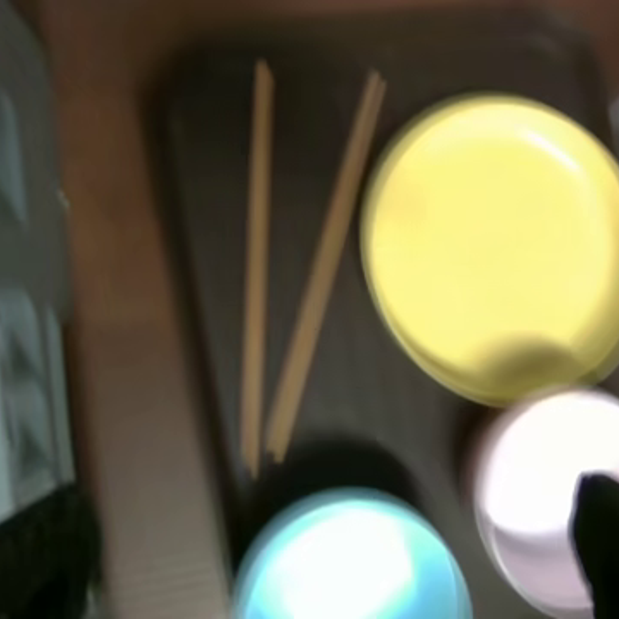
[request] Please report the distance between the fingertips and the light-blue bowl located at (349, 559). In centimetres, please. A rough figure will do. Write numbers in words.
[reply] Twenty-six centimetres.
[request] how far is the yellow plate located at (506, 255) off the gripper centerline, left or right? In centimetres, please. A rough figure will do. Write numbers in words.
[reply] Right: twelve centimetres.
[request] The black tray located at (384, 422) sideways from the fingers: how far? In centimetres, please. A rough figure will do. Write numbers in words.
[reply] Right: four centimetres.
